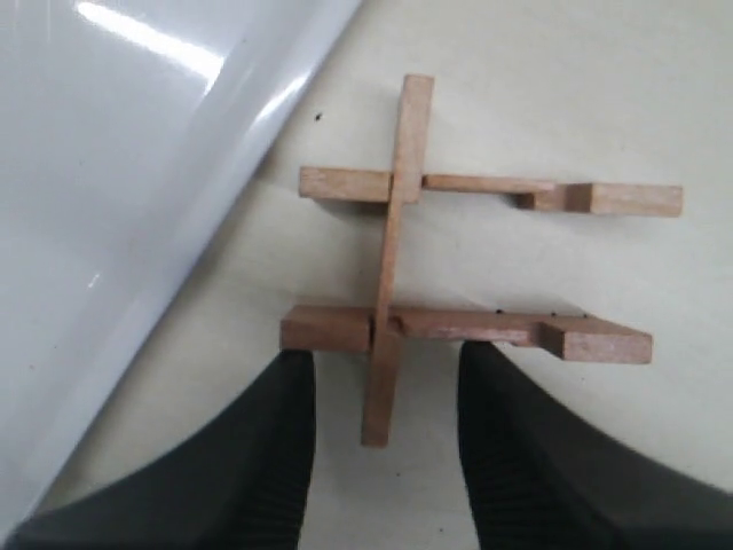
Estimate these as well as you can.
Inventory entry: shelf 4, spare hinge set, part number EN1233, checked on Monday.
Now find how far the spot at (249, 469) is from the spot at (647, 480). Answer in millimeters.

The distance is about 47 millimeters.

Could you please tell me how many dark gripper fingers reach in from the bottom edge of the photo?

Two fingers

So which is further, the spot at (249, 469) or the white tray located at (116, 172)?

My answer is the white tray located at (116, 172).

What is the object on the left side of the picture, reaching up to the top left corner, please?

It is a smooth, shiny white object that looks like a tray or dish.

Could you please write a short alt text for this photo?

Interlocking wooden pieces lie on a pale surface beside a smooth white object, with dark gripper fingers below.

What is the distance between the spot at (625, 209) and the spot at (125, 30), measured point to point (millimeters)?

~116 millimeters

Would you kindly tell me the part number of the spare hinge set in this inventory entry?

EN1233

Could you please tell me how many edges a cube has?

A cube has twelve edges.

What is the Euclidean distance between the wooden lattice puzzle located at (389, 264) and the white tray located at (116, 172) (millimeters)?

Somewhere around 69 millimeters.

